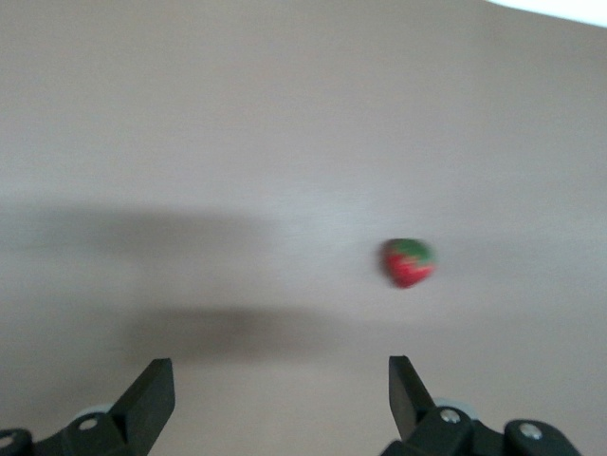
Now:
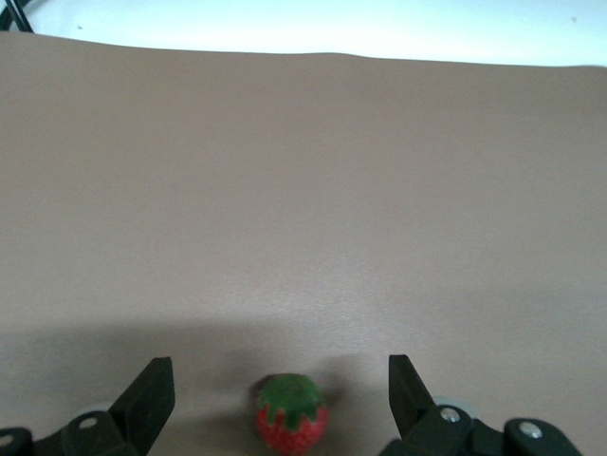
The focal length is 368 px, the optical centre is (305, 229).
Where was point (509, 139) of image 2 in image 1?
[593, 95]
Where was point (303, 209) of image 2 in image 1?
[430, 127]
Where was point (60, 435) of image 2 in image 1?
on the gripper
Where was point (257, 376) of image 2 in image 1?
[385, 236]
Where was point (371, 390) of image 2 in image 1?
[453, 258]
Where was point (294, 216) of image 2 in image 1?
[423, 131]
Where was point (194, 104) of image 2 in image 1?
[362, 27]
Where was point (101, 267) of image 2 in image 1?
[292, 147]
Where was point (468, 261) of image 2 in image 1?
[535, 185]
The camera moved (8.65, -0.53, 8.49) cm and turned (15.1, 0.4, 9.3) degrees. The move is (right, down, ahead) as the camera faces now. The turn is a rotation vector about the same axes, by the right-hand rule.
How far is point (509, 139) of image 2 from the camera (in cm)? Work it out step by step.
In image 1: (593, 95)
Lens distortion: small
Corrected for the turn = (593, 95) rotated by (-15.1, -0.4, -9.3) degrees = (553, 157)
Shift in x = 553 − 509 = 44 px
Pixels from centre = 553 − 305 = 248 px
Depth = (focal length × move right − pixels from centre × move ahead) / shift = (368 × 8.65 − 248 × 8.49) / 44 = (3183.2 − 2105.52) / 44 = 1077.68 / 44 = 24.5 cm
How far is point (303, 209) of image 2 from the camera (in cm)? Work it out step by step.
In image 1: (430, 127)
Lens distortion: small
Corrected for the turn = (430, 127) rotated by (-15.1, -0.4, -9.3) degrees = (412, 209)
Shift in x = 412 − 303 = 109 px
Pixels from centre = 412 − 305 = 107 px
Depth = (focal length × move right − pixels from centre × move ahead) / shift = (368 × 8.65 − 107 × 8.49) / 109 = (3183.2 − 908.43) / 109 = 2274.77 / 109 = 20.9 cm
